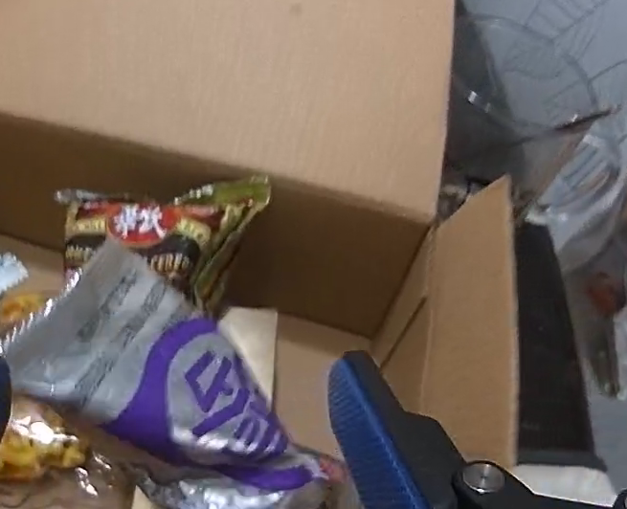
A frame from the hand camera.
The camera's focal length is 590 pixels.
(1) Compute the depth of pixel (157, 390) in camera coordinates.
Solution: 5.4 inches or so.
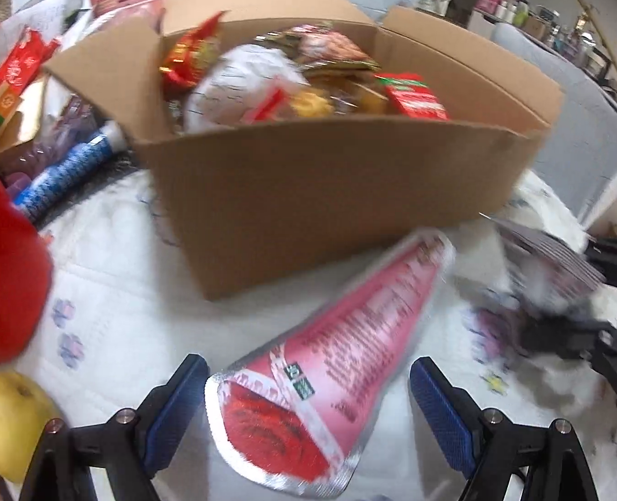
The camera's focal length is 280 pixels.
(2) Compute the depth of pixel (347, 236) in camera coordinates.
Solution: 4.8 inches or so.
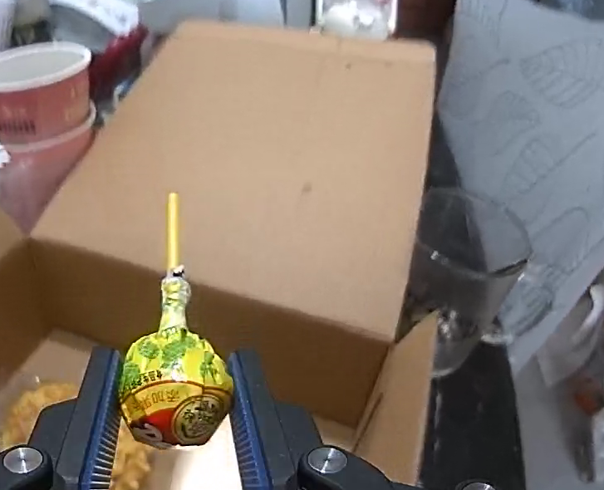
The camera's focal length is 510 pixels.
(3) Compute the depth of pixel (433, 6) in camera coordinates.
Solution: 132.5 inches or so.
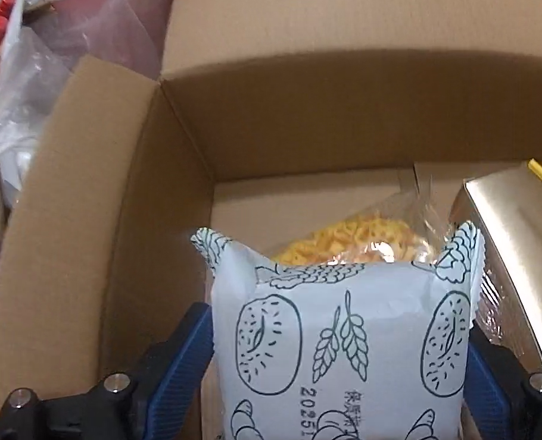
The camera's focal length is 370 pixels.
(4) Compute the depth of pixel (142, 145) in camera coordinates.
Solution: 5.3 inches or so.
